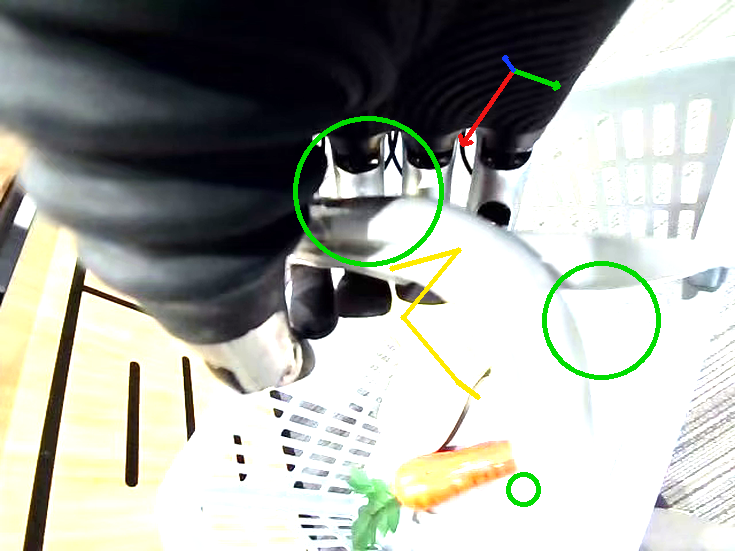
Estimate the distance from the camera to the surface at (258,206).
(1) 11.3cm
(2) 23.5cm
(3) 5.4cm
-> (3) 5.4cm
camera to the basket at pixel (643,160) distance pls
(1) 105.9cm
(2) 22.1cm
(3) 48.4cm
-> (2) 22.1cm
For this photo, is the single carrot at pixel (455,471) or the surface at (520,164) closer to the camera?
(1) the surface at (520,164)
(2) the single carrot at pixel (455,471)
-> (1) the surface at (520,164)
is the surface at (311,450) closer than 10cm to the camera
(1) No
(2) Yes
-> (1) No
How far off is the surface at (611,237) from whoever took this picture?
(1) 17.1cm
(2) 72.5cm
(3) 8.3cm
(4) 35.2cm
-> (3) 8.3cm
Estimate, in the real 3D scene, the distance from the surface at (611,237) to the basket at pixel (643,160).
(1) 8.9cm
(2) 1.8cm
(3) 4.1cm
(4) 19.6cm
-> (4) 19.6cm
